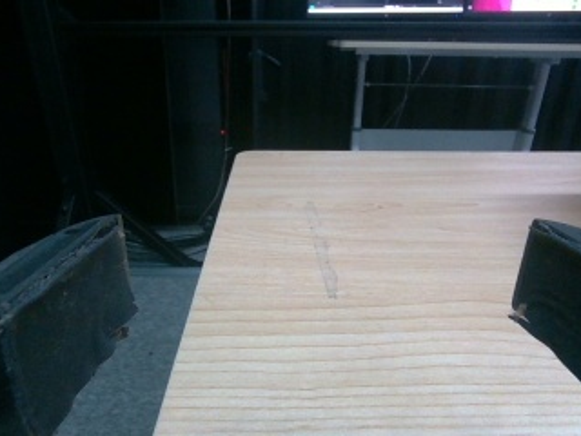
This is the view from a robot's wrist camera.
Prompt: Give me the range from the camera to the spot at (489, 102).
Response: about 146.4 centimetres

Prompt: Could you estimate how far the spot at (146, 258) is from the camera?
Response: about 115.1 centimetres

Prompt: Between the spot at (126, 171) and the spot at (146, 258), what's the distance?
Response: about 37.8 centimetres

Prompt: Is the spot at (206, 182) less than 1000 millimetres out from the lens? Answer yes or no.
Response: no

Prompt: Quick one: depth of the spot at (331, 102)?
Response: about 137.1 centimetres

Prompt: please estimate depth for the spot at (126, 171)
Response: about 135.5 centimetres

